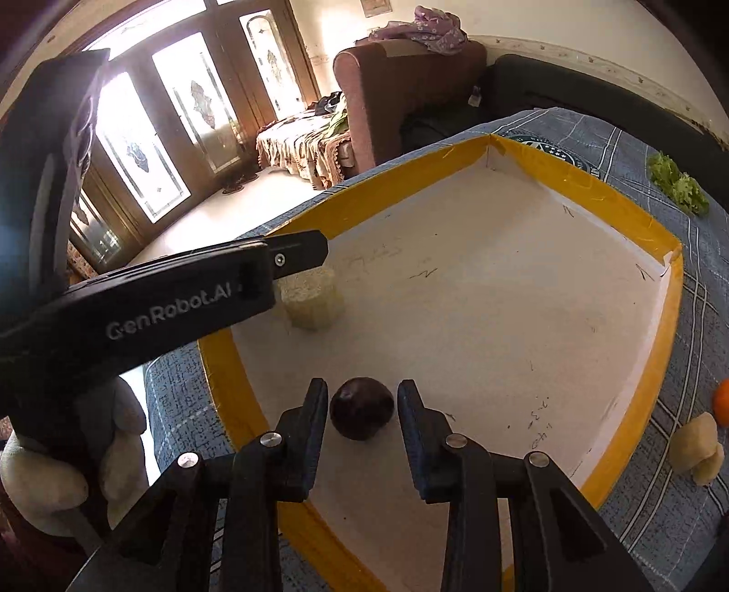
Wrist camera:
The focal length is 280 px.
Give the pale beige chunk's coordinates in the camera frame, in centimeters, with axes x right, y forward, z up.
(-2.5, 15.0, 0.8)
